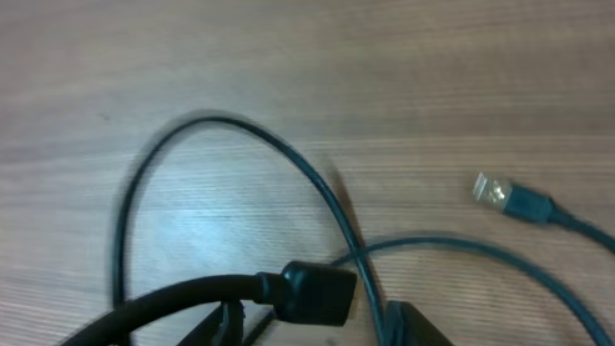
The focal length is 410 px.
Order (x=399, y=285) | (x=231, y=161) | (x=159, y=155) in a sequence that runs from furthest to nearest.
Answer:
(x=159, y=155) → (x=231, y=161) → (x=399, y=285)

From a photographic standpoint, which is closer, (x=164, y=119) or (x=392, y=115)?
(x=392, y=115)

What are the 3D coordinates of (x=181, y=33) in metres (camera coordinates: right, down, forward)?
(-0.095, -0.106, 0.307)

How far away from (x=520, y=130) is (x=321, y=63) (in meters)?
0.123

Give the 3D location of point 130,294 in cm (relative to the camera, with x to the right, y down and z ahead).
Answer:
(-10.4, 7.1, 24.0)

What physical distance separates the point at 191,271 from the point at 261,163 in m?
0.074

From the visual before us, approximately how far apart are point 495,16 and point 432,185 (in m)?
0.108

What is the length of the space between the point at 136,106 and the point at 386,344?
23.1 centimetres

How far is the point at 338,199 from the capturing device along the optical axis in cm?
21.9

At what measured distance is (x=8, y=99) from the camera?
1.142 feet

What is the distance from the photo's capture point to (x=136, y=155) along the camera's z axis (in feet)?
0.912

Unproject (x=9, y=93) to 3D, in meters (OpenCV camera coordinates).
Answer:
(-0.255, -0.068, 0.350)

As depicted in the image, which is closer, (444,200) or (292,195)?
(444,200)

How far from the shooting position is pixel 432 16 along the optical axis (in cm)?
24.1

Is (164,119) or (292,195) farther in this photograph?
(164,119)

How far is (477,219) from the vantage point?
19.3 centimetres

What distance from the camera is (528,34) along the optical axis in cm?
21.8

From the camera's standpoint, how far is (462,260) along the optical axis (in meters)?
0.188

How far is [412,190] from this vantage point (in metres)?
0.208

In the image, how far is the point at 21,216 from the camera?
0.959 ft

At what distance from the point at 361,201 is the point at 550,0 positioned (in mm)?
155

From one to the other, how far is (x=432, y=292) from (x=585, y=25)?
0.163 metres

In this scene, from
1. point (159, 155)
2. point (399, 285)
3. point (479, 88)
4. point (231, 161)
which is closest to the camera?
point (399, 285)
